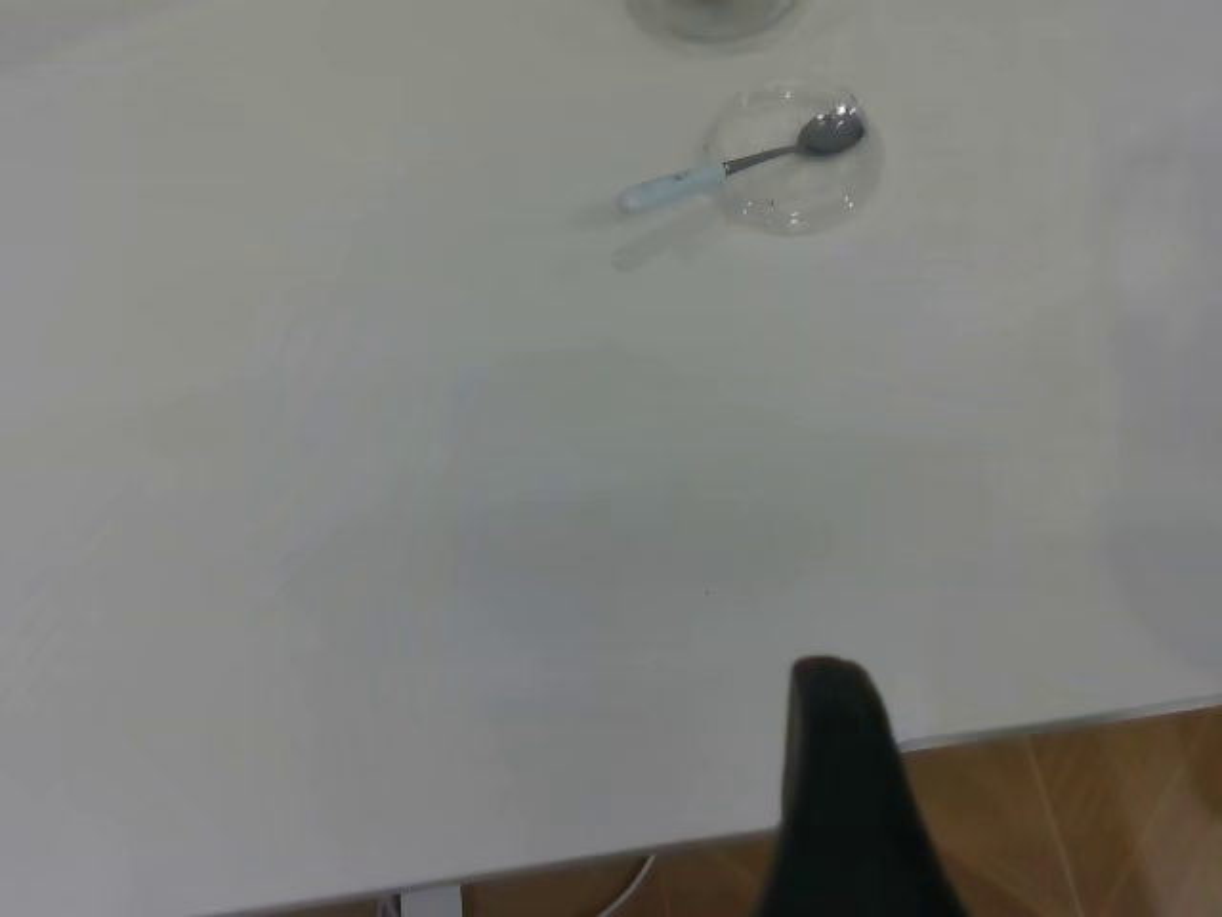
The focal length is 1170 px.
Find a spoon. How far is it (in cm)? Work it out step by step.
Pixel: (833, 132)
Edges: (628, 213), (864, 118)
Apparent span = √((864 - 628)² + (213 - 118)²) = 254 px
Actual span ≈ 12.8 cm
Depth = focal length · actual span / apparent span = 1170 · 12.8 / 254 = 59.0 cm
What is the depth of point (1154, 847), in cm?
121.6
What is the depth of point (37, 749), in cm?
46.6
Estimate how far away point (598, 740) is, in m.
0.457
